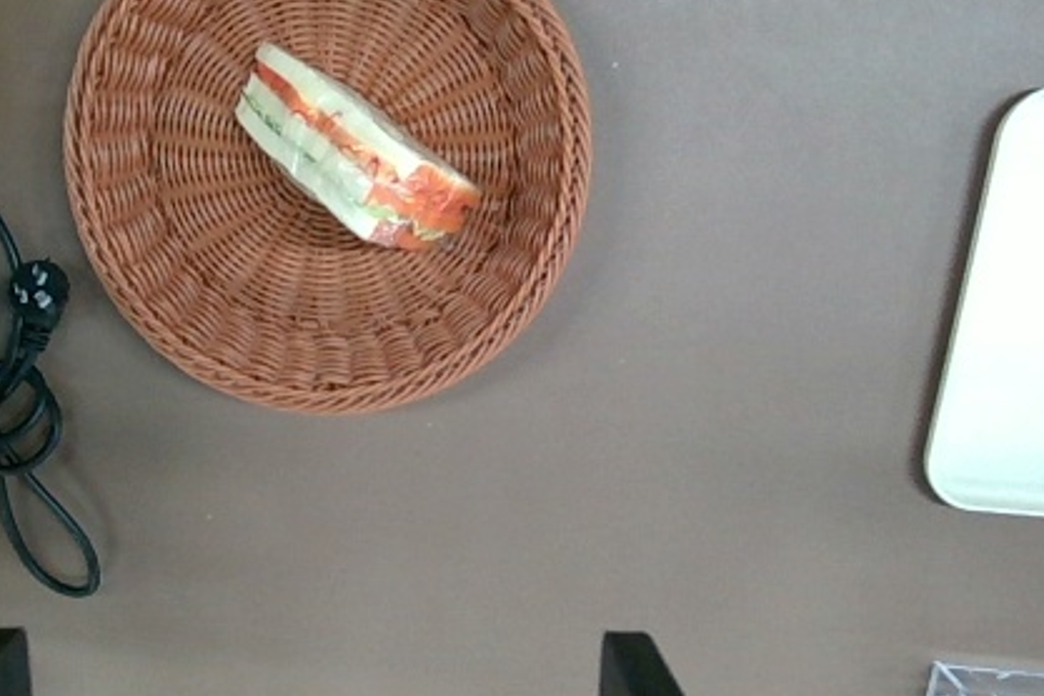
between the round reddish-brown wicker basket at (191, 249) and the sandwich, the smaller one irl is the sandwich.
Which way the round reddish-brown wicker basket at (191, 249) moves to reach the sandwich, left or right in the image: right.
